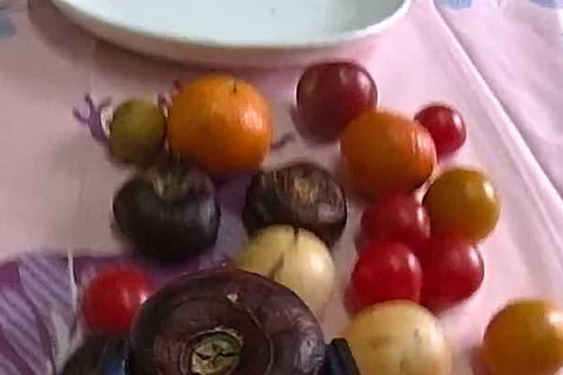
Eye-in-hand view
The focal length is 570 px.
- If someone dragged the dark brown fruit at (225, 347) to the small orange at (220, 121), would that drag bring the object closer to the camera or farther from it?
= farther
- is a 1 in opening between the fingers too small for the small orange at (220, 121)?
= yes
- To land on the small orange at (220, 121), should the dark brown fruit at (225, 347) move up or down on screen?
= up
